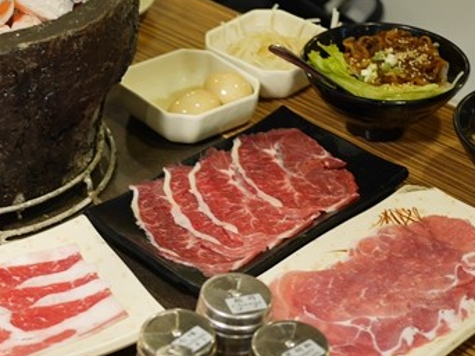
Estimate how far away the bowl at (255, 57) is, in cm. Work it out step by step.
Edges: (207, 31), (321, 31)
Real size ≈ 11.5 cm
Apparent size = 321 - 207 = 114 px
Focal length ≈ 1180 px
Distance from the camera = focal length × real size / apparent size = 1180 × 11.5 / 114 = 119.0 cm
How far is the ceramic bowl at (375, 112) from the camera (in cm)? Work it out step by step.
Edges: (308, 75), (470, 75)
Real size ≈ 15.1 cm
Apparent size = 470 - 308 = 162 px
Distance from the camera = focal length × real size / apparent size = 1180 × 15.1 / 162 = 110.0 cm
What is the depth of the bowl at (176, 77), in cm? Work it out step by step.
Edges: (120, 87), (260, 87)
Real size ≈ 13.4 cm
Apparent size = 260 - 120 = 140 px
Distance from the camera = focal length × real size / apparent size = 1180 × 13.4 / 140 = 112.9 cm
